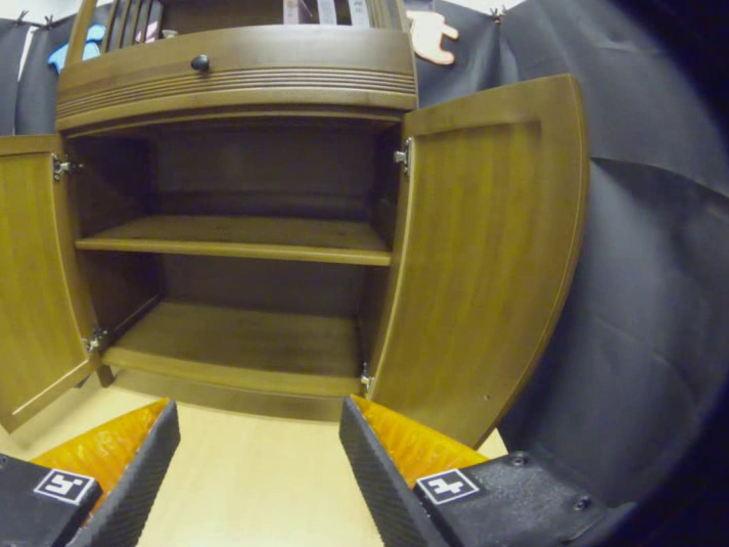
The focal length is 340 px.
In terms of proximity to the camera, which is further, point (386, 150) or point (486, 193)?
point (386, 150)

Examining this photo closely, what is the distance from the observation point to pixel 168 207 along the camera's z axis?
1.989 ft

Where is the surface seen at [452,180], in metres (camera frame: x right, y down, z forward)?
(0.091, -0.100, 0.302)

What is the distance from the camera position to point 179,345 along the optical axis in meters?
0.534

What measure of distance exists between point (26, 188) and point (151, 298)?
44.7 cm

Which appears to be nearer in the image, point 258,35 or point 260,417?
point 258,35

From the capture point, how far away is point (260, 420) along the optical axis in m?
0.525

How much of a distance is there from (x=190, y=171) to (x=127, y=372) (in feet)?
1.778

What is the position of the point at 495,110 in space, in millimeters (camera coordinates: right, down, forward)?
(117, -141, 217)

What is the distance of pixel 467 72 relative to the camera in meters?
0.899

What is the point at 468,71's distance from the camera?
89.8 centimetres

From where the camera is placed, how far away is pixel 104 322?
444mm

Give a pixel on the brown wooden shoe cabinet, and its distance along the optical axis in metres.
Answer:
(235, 76), 0.314 metres

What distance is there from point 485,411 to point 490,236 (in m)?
0.155

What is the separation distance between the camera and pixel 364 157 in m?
0.653

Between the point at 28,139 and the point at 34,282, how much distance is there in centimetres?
23.7

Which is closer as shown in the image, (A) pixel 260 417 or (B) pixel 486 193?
(B) pixel 486 193

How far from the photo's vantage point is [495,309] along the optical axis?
24.3 centimetres
